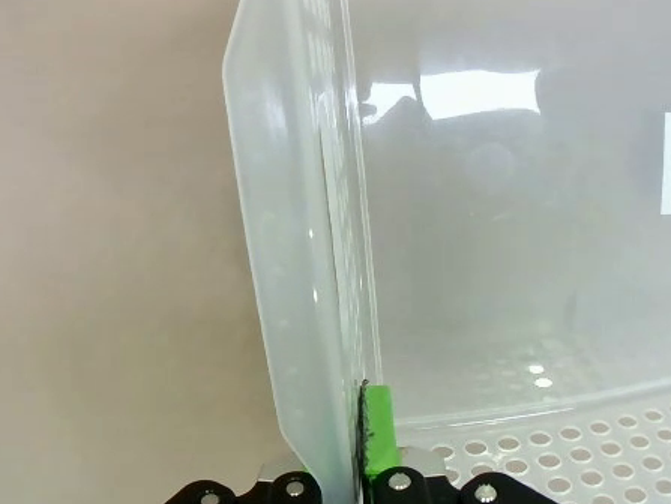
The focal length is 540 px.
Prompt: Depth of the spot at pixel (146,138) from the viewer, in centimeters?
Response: ~18.3 cm.

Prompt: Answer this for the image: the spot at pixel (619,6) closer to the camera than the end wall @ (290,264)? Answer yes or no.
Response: No.

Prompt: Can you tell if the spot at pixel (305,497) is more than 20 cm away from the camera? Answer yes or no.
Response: No.

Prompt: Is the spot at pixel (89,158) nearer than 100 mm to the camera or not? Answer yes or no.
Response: No.

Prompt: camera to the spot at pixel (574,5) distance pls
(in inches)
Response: ~6.1 in.

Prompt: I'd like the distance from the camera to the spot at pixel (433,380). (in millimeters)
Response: ~204 mm.

